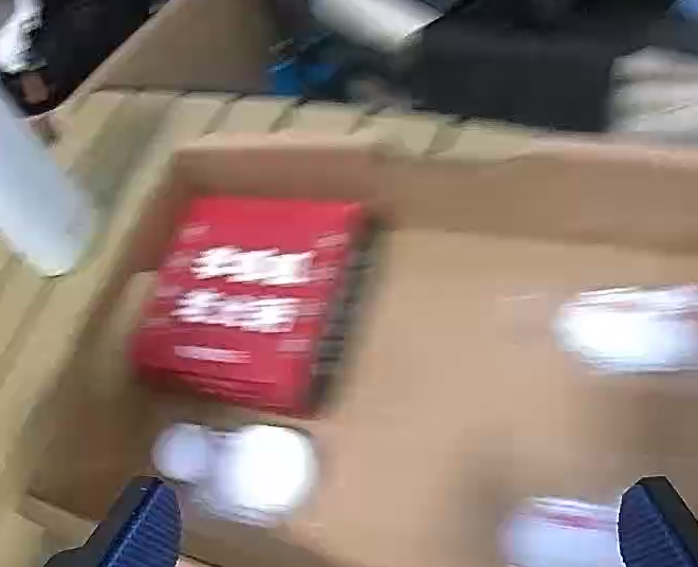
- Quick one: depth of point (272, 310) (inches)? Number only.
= 12.4
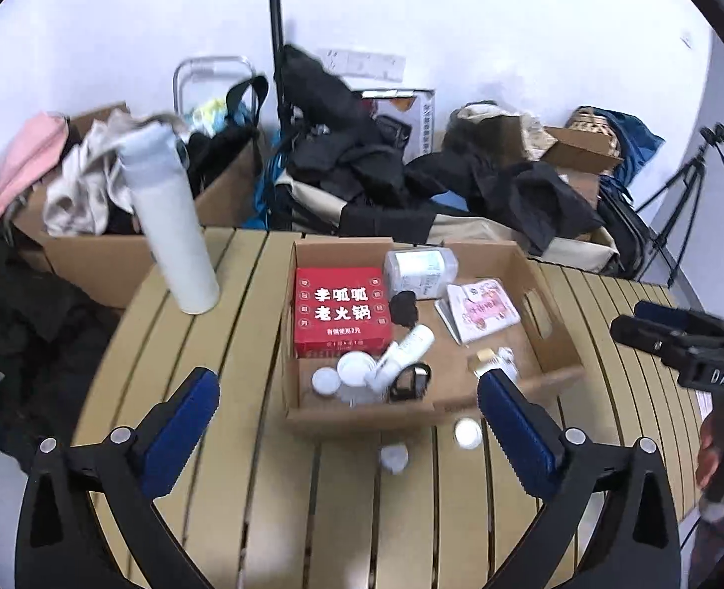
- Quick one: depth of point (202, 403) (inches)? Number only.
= 3.5
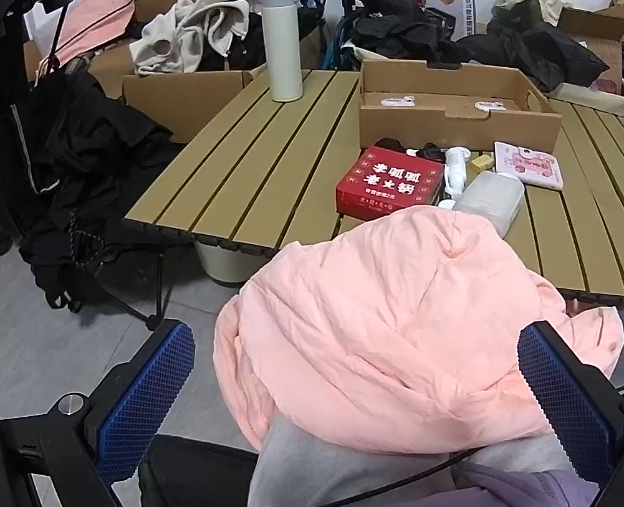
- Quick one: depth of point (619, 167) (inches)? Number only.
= 19.0
